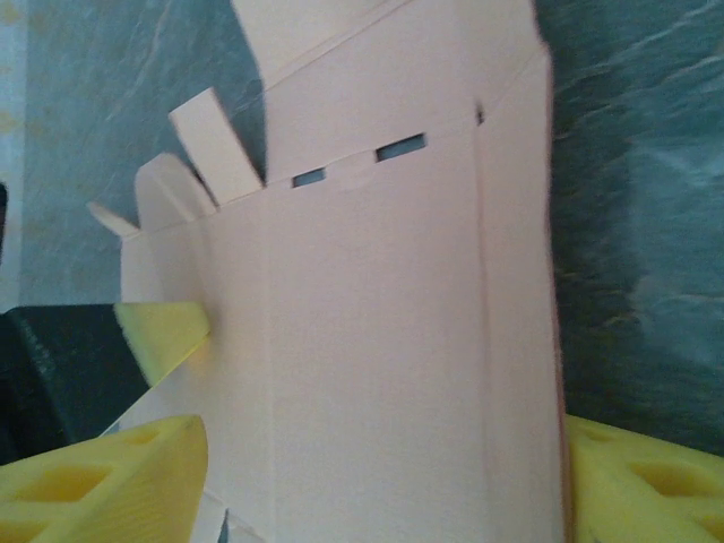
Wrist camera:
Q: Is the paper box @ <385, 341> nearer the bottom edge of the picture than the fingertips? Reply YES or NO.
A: NO
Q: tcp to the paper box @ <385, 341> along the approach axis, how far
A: about 5 cm
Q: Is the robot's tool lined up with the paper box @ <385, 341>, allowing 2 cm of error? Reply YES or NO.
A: YES
